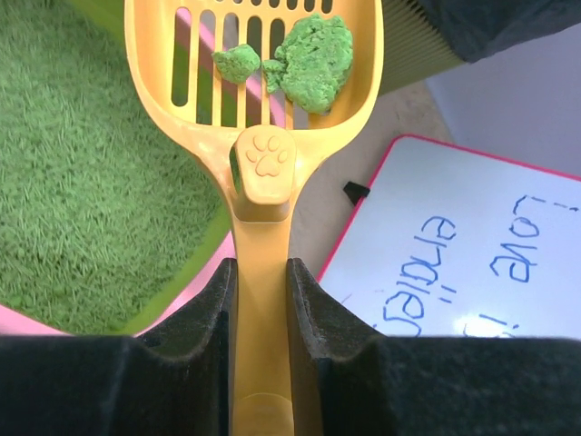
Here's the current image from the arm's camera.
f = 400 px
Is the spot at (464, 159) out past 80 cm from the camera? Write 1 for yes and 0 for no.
0
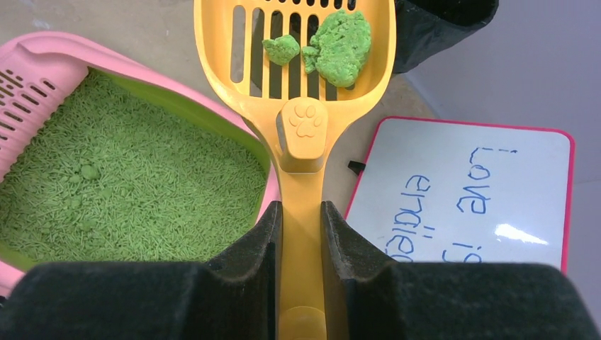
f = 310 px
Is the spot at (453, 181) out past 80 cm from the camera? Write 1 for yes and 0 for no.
0
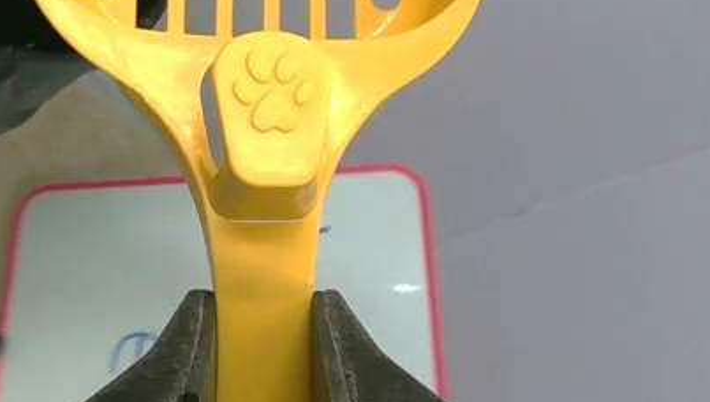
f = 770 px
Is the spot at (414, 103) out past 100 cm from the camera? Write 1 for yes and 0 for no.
0
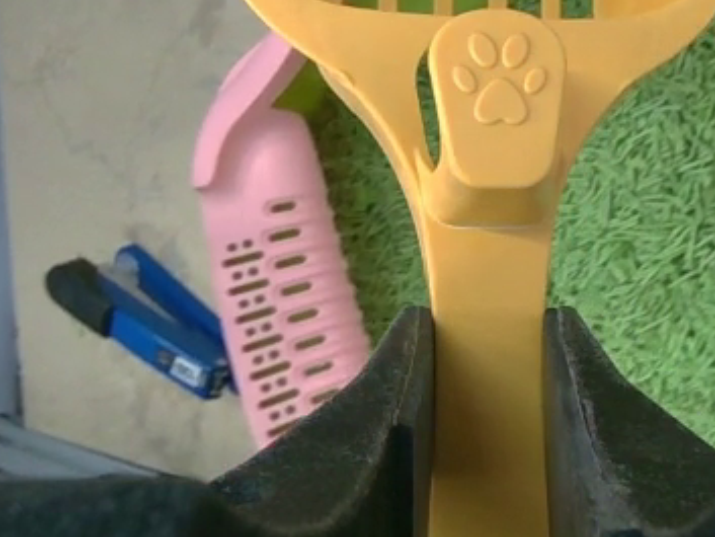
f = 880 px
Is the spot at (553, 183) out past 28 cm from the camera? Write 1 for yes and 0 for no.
0
